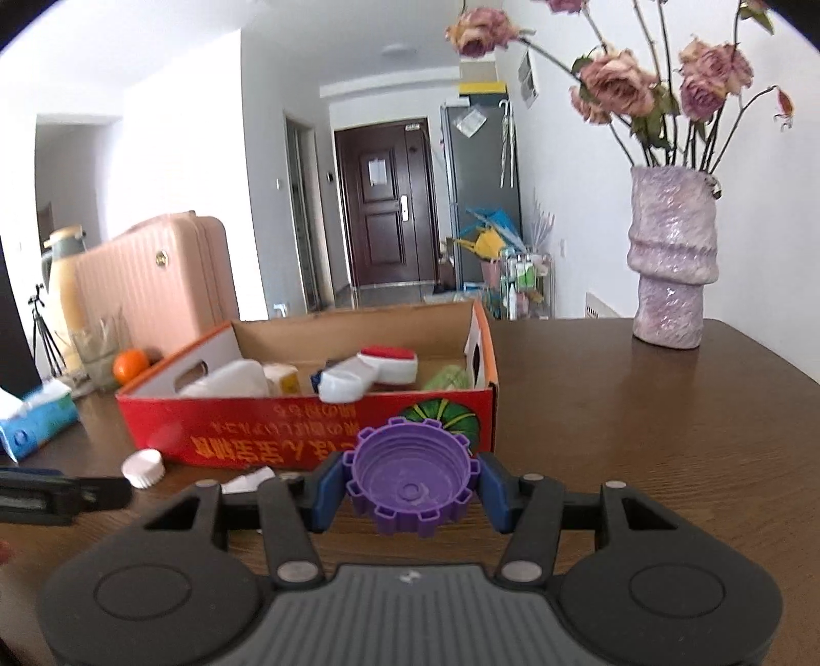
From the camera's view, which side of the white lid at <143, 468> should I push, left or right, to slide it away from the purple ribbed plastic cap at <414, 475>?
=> Right
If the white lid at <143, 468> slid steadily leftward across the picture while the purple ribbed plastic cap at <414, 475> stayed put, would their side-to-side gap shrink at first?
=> No
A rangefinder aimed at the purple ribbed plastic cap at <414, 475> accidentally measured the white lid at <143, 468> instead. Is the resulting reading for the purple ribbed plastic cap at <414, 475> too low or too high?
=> Too high
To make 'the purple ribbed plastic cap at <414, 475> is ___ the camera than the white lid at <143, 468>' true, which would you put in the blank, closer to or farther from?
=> Closer to
